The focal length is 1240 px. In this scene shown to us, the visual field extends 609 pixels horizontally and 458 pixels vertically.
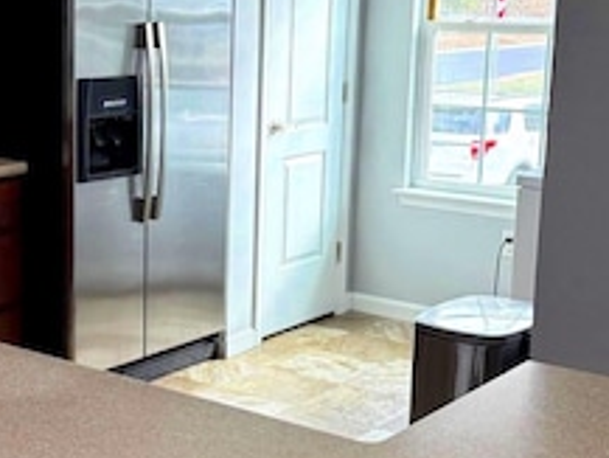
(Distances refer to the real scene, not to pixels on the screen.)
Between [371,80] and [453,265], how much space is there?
0.86m

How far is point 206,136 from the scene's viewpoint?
4373 mm

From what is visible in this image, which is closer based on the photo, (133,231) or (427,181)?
(133,231)

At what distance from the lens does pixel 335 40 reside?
515cm

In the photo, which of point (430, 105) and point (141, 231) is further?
point (430, 105)

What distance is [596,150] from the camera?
277 centimetres

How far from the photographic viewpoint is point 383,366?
15.7 feet

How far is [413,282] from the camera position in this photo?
17.7ft

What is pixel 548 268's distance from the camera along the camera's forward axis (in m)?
2.87

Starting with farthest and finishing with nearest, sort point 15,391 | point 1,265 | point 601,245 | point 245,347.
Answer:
point 245,347
point 1,265
point 601,245
point 15,391

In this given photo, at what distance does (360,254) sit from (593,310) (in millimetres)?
2703

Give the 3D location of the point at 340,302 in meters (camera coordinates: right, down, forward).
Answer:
(0.15, 0.32, 5.52)

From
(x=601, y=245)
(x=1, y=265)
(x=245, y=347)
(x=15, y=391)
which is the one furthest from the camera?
(x=245, y=347)

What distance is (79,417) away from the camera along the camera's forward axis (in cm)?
146

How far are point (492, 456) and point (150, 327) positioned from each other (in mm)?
2980

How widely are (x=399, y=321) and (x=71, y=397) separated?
395 centimetres

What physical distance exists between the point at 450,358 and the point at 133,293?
47.5 inches

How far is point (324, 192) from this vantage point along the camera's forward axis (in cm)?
526

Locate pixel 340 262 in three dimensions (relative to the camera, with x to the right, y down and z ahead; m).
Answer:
(0.15, 0.15, 5.47)

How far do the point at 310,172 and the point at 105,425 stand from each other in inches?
147

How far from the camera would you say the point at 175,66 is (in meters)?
4.16

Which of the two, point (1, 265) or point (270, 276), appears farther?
point (270, 276)

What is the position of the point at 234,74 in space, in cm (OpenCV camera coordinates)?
(-26, -57, 459)
